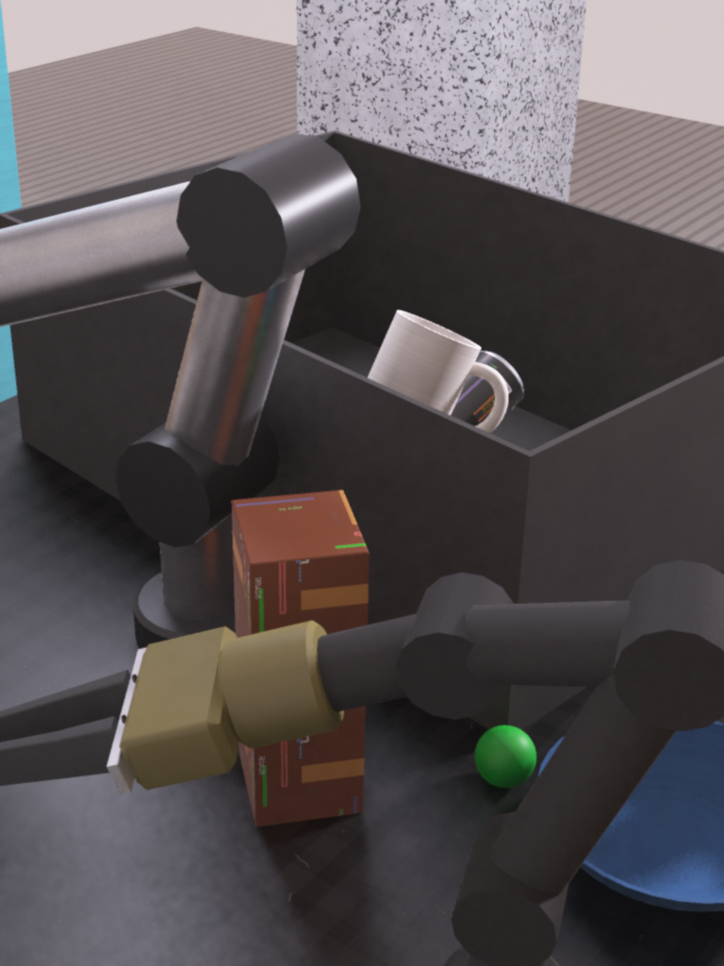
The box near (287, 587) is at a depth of eighty-three centimetres.
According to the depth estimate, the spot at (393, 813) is ninety-three centimetres from the camera.
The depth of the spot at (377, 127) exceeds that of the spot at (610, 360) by two hundred thirteen centimetres.
